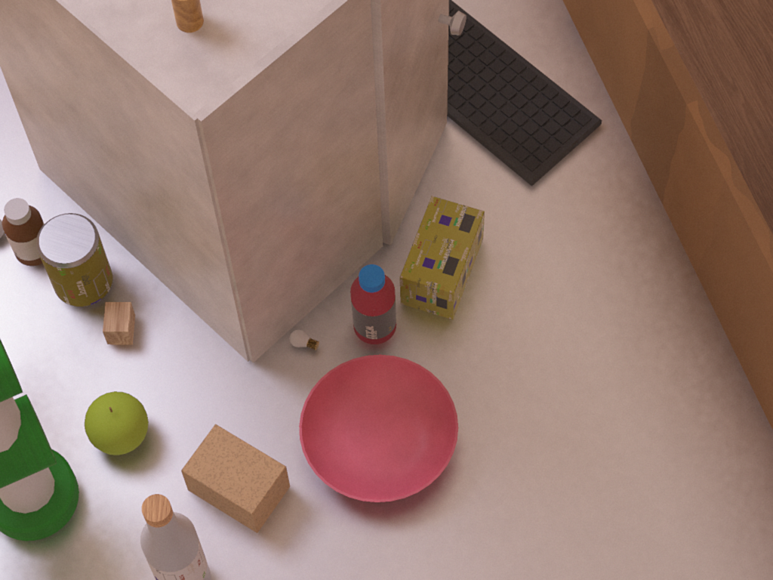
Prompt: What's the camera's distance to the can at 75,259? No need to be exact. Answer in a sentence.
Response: The estimated depth of the can at 75,259 from the camera is 2.0 meters.

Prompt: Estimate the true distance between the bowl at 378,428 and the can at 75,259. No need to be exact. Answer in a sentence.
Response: A string stretched from the bowl at 378,428 to the can at 75,259 would measure 0.4 meters.

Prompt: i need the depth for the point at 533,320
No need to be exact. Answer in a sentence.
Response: The photo places the point at 533,320 at a depth of 2.1 meters.

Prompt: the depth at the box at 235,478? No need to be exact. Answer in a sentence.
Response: Looking through the camera, the box at 235,478 is about 2.0 meters away.

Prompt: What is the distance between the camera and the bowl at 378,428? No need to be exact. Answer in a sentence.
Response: By my estimate, the bowl at 378,428 is 2.0 meters from the camera.

